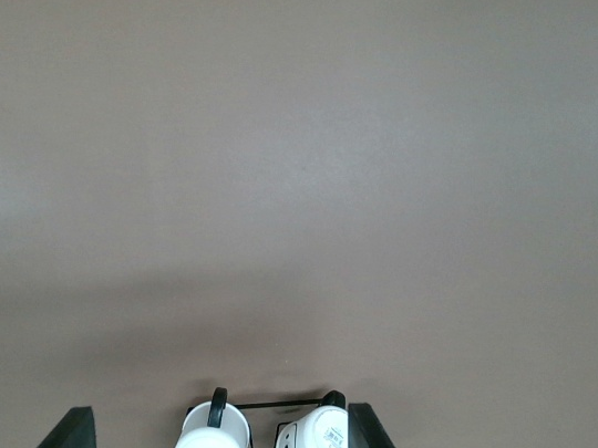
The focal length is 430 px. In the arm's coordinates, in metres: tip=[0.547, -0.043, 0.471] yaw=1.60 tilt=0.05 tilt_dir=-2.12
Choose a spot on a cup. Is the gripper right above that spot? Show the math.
Cup: pixel (212, 445)
Where the gripper would land: (253, 267)
Error right in the picture ~ -0.048 m
Error up in the picture ~ -0.196 m
Picture right, in the arm's axes = (cos(yaw), sin(yaw)) = (cos(1.60), sin(1.60)) = (-0.029, 1.000)
Picture up, in the arm's axes = (-sin(yaw), cos(yaw)) = (-1.000, -0.029)
Move = error right * picture right + error up * picture up = -0.048 * (-0.029, 1.000) + (-0.196) * (-1.000, -0.029) = (0.197, -0.042) m
Target = tip + move = (0.547, -0.043) + (0.197, -0.042) = (0.744, -0.085) m
Distance to move = sqrt(0.197**2 + (-0.042)**2) = 0.201 m
Lined up (within 0.02 m)? 0.201 >= 0.02, so no
